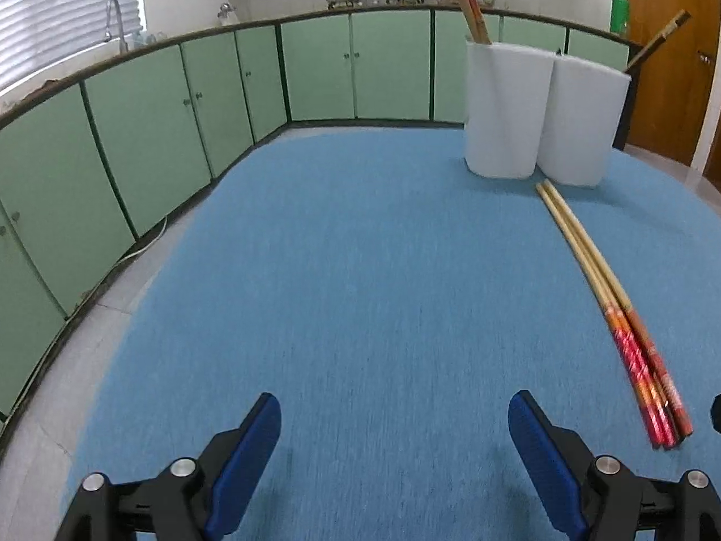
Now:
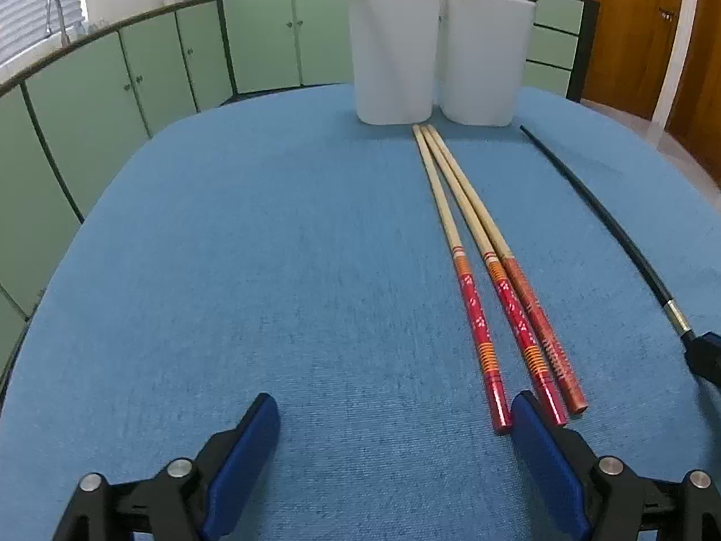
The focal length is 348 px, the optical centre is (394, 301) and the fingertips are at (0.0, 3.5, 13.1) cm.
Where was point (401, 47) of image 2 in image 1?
[519, 108]
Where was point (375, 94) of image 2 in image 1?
[488, 149]
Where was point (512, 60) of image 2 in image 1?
[607, 128]
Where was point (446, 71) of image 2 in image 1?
[548, 132]
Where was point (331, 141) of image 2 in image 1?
[451, 190]
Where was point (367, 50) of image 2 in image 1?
[491, 107]
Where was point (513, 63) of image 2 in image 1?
[608, 131]
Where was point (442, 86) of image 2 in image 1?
[542, 146]
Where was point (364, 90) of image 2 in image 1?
[477, 143]
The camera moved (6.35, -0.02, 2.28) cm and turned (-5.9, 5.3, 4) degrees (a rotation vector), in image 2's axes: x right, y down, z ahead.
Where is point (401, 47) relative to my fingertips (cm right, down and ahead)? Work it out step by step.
Match in image 1: (519, 108)
Lens distortion: too large to triangulate
Estimated depth ~ 21.1 cm
Right of the camera ~ 0.6 cm
Down from the camera ~ -19.2 cm
Offset = (right, down, depth) - fingertips = (0.6, -19.2, 21.1) - (0.0, 3.5, 13.1) = (0.6, -22.7, 8.0) cm
Would closing now pinch that exact spot? no
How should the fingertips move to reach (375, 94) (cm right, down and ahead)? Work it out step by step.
Match in image 1: (488, 149)
Lens distortion: too large to triangulate
Estimated depth ~ 24.4 cm
Right of the camera ~ -1.5 cm
Down from the camera ~ -16.6 cm
Offset = (right, down, depth) - fingertips = (-1.5, -16.6, 24.4) - (0.0, 3.5, 13.1) = (-1.5, -20.1, 11.3) cm
Would closing now pinch that exact spot? no
